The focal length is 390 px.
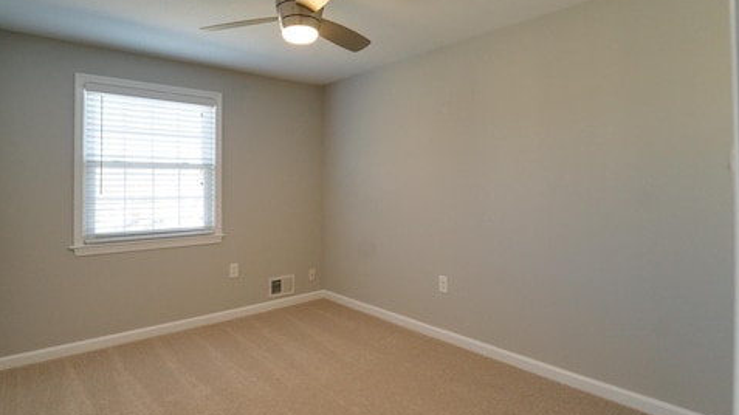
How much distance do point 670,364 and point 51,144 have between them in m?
4.17

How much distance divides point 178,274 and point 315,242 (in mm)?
1475

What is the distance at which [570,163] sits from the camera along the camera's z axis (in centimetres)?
263

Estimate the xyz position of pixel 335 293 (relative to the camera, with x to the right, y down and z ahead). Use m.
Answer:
(-0.39, 0.92, 4.30)

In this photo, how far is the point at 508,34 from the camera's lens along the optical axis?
9.27 ft

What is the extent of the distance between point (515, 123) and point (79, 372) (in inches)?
136

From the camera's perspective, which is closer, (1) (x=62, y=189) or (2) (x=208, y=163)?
(1) (x=62, y=189)

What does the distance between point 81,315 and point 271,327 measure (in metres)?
1.48

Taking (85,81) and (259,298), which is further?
(259,298)

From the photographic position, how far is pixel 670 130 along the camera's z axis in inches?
89.1

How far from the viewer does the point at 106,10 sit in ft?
7.33

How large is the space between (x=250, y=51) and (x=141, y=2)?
39.1 inches

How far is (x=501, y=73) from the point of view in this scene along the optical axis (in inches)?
114

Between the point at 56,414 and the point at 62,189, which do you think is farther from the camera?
the point at 62,189

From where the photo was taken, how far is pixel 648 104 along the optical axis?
2.32 m

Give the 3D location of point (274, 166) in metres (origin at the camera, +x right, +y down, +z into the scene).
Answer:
(-0.99, -0.43, 3.96)

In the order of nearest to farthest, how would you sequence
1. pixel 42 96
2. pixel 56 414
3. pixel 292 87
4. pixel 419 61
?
pixel 56 414, pixel 42 96, pixel 419 61, pixel 292 87

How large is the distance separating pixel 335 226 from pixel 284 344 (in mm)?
1464

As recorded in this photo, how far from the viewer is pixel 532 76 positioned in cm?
275

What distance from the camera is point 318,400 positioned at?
7.82ft

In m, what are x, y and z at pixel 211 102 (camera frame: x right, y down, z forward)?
(-1.48, -0.97, 3.46)

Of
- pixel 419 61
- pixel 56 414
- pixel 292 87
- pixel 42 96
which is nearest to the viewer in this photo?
pixel 56 414

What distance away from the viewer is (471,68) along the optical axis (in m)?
3.05
